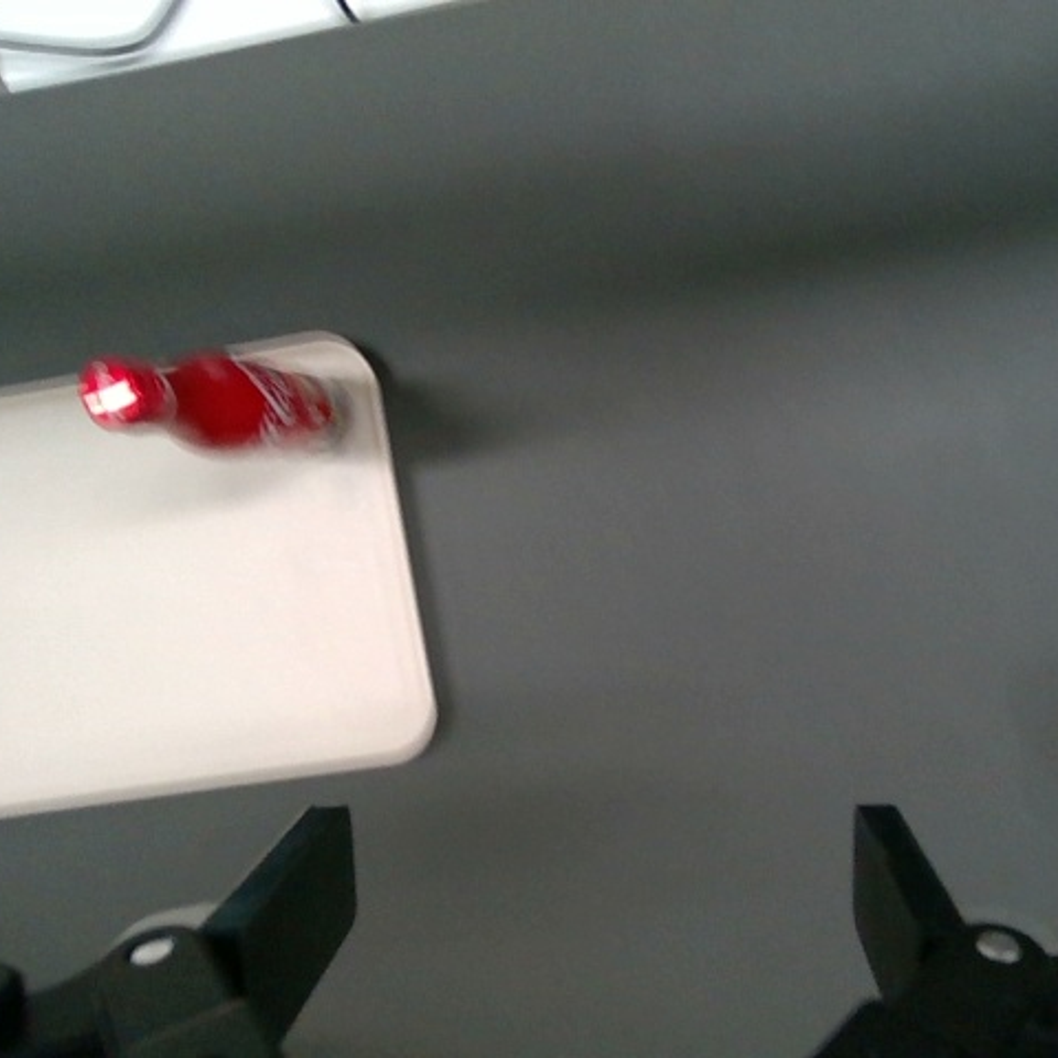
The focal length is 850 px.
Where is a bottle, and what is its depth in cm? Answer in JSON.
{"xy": [219, 402], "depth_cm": 39.7}
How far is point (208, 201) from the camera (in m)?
0.525
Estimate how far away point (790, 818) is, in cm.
54.0
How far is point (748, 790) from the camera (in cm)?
54.0
